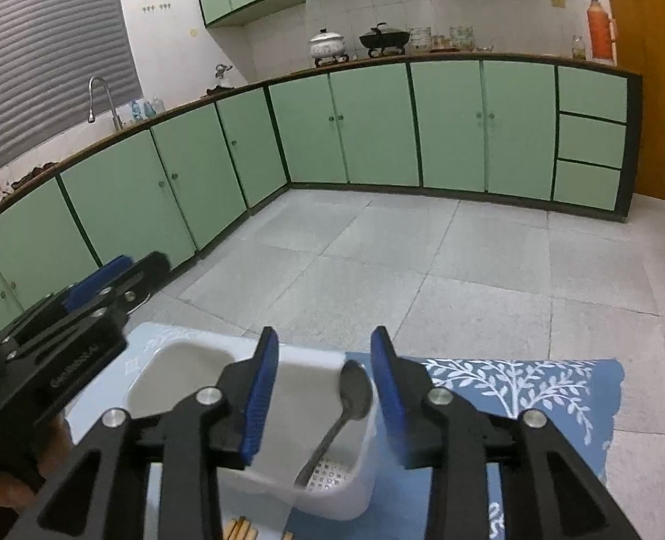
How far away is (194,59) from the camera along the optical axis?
181.0cm

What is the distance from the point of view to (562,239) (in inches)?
46.62

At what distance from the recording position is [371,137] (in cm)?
168.3

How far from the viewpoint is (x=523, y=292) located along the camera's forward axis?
1.008 m

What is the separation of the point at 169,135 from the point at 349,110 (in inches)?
38.29

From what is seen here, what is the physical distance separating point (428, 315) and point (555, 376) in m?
0.801

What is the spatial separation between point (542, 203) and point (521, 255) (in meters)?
0.466

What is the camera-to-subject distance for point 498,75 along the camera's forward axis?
44.26 inches

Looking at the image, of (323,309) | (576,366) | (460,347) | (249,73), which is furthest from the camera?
(249,73)

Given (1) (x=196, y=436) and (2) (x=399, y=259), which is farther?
(2) (x=399, y=259)

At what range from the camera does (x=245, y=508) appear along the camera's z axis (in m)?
0.203

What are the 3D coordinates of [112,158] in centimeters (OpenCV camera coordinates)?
(-95.4, -47.5, 109.8)

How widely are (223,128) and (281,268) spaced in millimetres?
889

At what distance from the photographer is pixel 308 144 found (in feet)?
6.286

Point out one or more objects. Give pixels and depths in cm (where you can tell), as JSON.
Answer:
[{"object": "white utensil holder", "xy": [324, 486]}, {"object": "blue patterned mat", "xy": [518, 387], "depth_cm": 24.5}, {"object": "spoon", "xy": [342, 418]}]

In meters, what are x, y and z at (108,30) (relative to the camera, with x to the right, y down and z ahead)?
(-1.389, -1.477, 1.197)

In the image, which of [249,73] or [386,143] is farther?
[249,73]

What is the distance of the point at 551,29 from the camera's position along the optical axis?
3.707 ft
